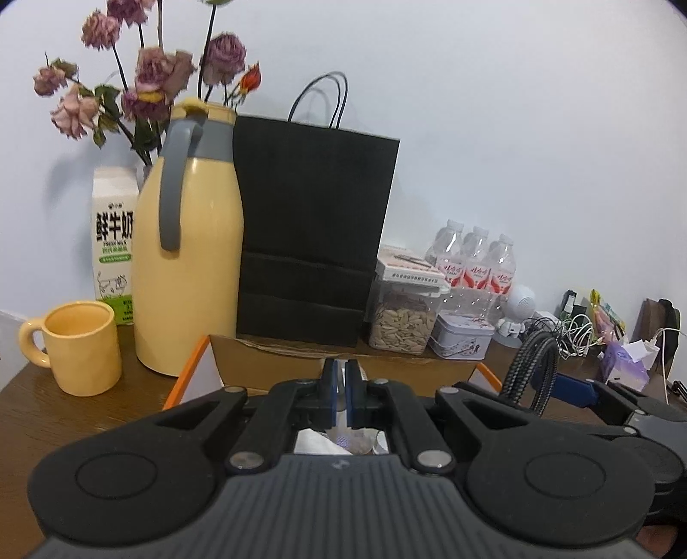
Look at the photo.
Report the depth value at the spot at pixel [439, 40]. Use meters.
0.467
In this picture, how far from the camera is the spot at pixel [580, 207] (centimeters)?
61.4
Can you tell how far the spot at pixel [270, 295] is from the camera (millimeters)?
474
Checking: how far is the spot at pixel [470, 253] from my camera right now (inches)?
23.3
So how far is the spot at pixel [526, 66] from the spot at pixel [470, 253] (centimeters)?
45.7
